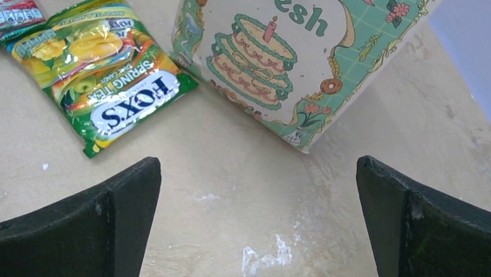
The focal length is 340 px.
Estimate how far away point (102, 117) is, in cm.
34.3
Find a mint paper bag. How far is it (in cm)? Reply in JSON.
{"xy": [302, 2], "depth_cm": 27.3}
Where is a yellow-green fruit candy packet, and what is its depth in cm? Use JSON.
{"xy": [92, 57], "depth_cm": 35.6}
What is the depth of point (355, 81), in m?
0.30
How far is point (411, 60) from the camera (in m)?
0.55
